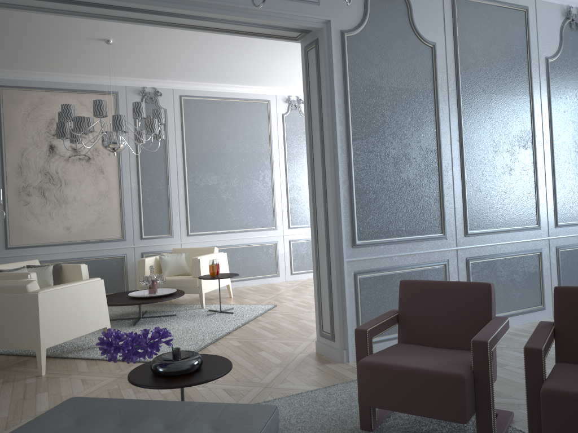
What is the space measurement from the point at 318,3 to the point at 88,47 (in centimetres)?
282

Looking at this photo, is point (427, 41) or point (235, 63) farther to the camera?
point (235, 63)

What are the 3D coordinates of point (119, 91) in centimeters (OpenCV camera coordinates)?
(-209, -144, 618)

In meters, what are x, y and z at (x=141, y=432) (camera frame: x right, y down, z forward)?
(-0.44, 0.68, 1.51)

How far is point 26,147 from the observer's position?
5.71m

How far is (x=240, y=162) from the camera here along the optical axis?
6862 mm

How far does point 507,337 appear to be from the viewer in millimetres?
3624

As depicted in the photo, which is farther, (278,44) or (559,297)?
(278,44)

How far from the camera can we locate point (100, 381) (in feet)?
10.3

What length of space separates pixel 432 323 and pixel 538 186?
229cm

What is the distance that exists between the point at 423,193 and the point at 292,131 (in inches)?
153

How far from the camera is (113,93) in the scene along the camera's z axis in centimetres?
613

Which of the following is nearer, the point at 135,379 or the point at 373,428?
the point at 135,379

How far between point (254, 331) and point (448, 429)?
2.27 m

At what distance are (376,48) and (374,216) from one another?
116 centimetres

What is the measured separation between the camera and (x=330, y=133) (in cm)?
326

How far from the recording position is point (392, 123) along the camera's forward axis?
11.4 feet

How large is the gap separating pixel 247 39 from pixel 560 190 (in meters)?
3.22

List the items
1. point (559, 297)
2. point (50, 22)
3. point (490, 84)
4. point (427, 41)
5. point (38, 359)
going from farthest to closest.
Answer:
point (50, 22), point (490, 84), point (427, 41), point (38, 359), point (559, 297)

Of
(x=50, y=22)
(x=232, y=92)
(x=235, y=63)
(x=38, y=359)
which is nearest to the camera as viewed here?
(x=38, y=359)

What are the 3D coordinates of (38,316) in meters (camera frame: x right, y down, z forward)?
(-1.68, 0.73, 3.36)

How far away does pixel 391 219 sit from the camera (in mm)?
3449

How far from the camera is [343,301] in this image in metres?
3.27
